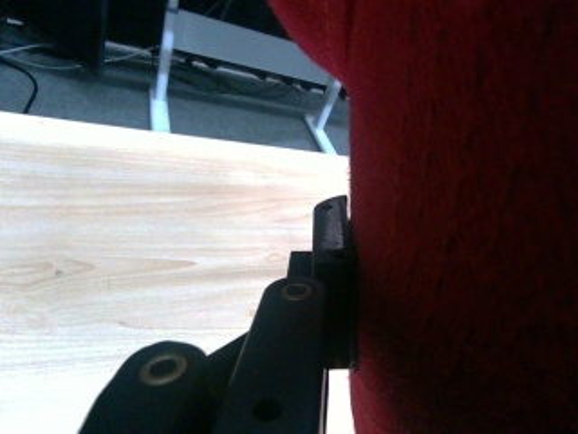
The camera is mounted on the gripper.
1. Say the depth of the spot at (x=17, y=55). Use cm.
Estimated at 156.7cm.
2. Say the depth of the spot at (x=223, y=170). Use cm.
Estimated at 43.6cm.
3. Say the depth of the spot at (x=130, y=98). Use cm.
Estimated at 160.1cm.
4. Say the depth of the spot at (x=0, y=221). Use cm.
Estimated at 30.1cm.
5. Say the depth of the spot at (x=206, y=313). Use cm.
Estimated at 29.5cm.
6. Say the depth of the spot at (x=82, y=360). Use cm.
Estimated at 24.5cm.
